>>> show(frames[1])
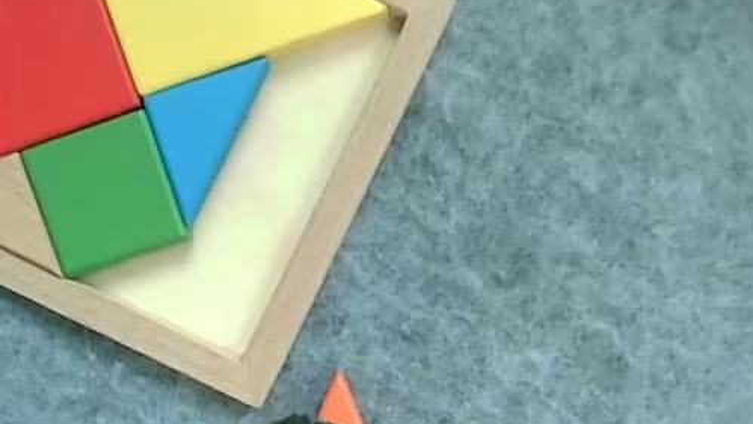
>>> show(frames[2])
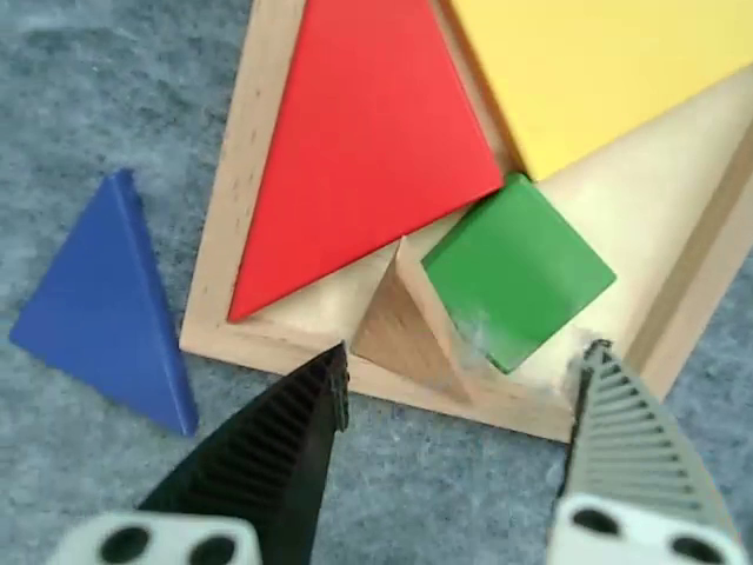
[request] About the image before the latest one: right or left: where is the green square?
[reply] Left
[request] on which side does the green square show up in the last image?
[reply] Right
